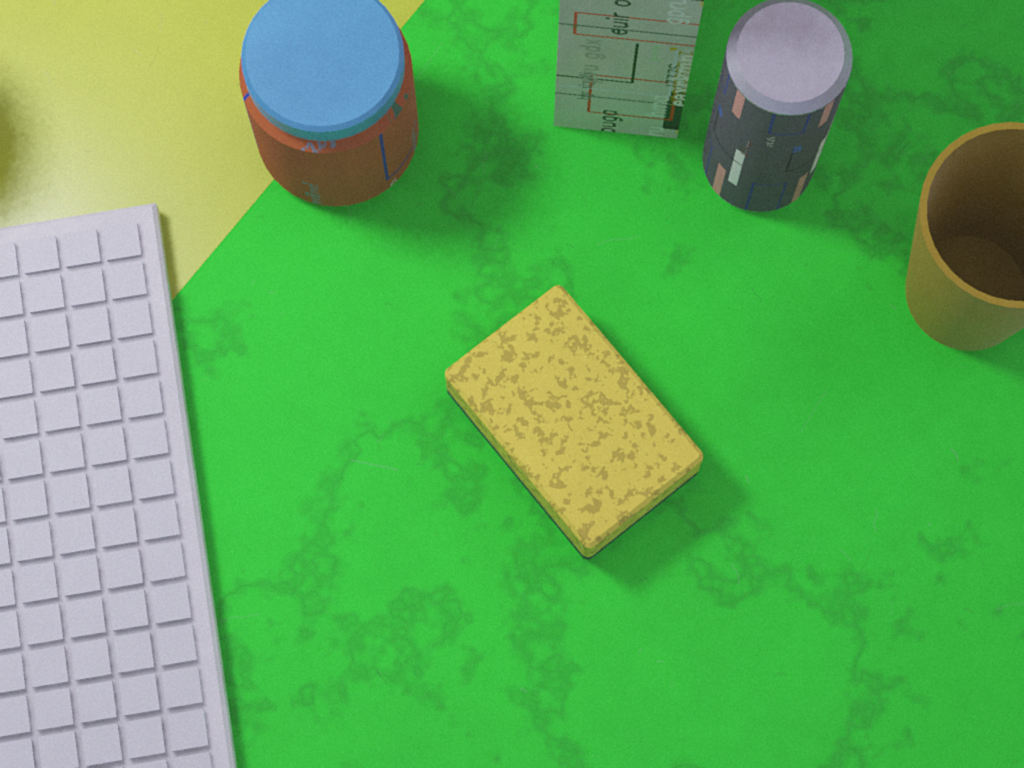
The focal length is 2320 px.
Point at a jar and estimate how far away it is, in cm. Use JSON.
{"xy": [330, 97], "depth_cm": 100.6}
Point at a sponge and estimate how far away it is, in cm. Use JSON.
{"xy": [573, 422], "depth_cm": 103.7}
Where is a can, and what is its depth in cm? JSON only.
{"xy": [775, 103], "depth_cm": 96.8}
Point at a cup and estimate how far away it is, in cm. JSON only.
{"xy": [971, 241], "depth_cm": 108.8}
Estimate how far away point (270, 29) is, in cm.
101.4
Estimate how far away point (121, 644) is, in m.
1.03
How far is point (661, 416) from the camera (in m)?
1.04
